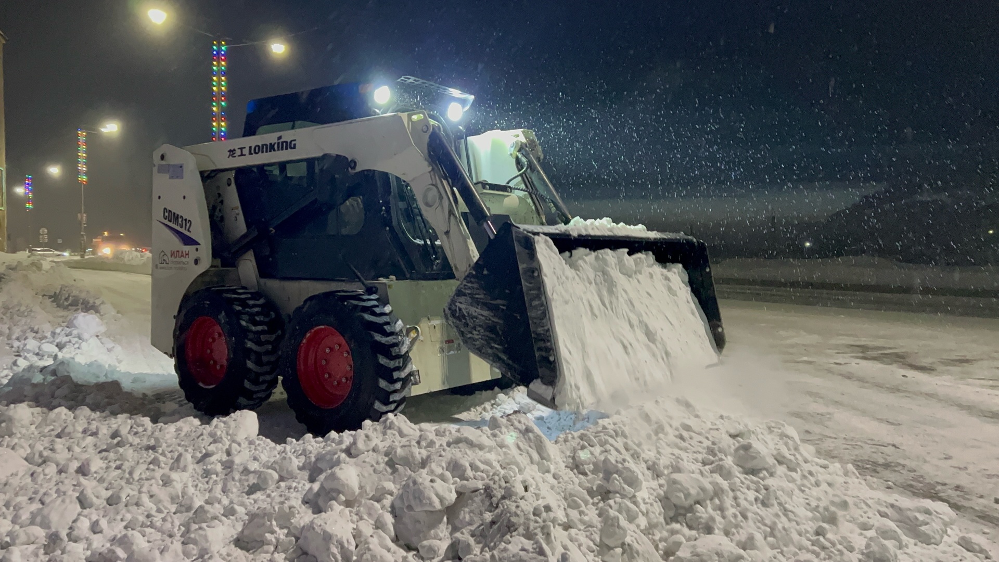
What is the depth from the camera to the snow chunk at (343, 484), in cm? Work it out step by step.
Opposite edges: (321, 482), (359, 482)
Actual size across the view ≈ 18.8 cm
Size in pixels = 359 - 321 = 38 px
Focal length ≈ 670 px
Distance = focal length · actual size / size in pixels = 670 · 18.8 / 38 = 331.5 cm
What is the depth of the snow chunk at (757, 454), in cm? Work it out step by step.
Opposite edges: (733, 459), (774, 459)
Actual size across the view ≈ 23.8 cm
Size in pixels = 774 - 733 = 41 px
Distance = focal length · actual size / size in pixels = 670 · 23.8 / 41 = 388.9 cm
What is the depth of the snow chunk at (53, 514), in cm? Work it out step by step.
Opposite edges: (33, 524), (74, 496)
Actual size across the view ≈ 25.3 cm
Size in pixels = √((74 - 33)² + (524 - 496)²) = 50 px
Distance = focal length · actual size / size in pixels = 670 · 25.3 / 50 = 339.0 cm
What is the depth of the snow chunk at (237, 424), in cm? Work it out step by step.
Opposite edges: (210, 424), (255, 412)
Actual size across the view ≈ 32.2 cm
Size in pixels = √((255 - 210)² + (424 - 412)²) = 47 px
Distance = focal length · actual size / size in pixels = 670 · 32.2 / 47 = 459.0 cm
